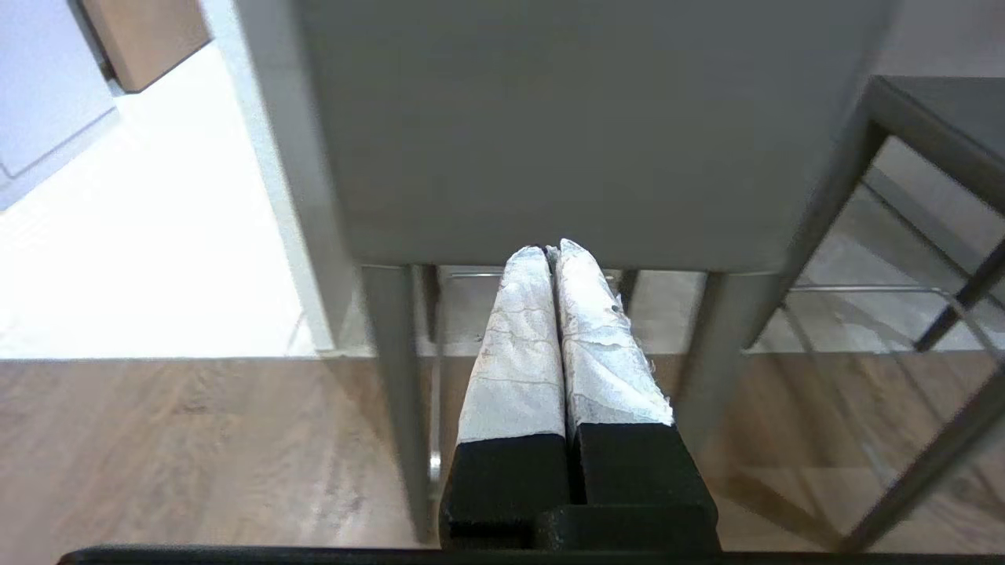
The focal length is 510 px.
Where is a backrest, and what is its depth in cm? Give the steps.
Location: (612, 124)
Edges: (325, 135), (834, 135)
Span in pixels = 834 - 325 = 509 px
Actual span ≈ 35.2 cm
Distance from the camera = focal length × actual span / span in pixels = 510 × 35.2 / 509 = 35.3 cm
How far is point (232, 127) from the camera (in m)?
1.829
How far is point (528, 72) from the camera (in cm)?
32.2
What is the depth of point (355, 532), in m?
0.790
